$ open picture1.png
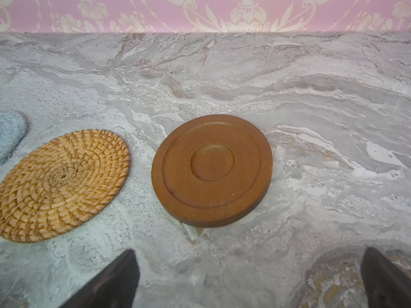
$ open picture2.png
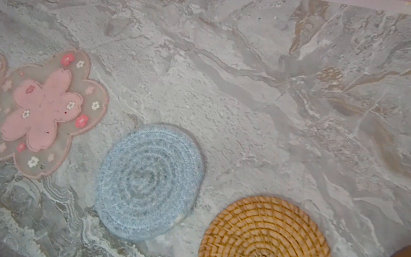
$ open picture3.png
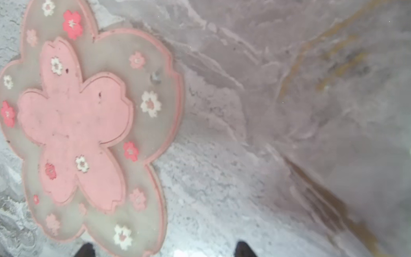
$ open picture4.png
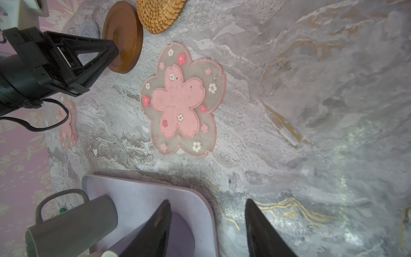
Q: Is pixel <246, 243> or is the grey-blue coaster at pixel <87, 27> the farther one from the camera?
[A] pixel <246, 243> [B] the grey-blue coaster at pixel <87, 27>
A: B
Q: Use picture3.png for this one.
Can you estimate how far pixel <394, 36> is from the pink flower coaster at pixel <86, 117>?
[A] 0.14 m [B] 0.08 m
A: A
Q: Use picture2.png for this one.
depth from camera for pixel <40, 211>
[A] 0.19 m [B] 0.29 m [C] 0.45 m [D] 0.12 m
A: B
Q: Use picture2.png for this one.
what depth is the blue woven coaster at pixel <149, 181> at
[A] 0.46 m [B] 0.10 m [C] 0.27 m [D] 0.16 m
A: C
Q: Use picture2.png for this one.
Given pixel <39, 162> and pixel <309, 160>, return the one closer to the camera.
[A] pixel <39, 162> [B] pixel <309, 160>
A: B
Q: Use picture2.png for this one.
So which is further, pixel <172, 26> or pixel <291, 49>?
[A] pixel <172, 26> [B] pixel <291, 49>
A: A
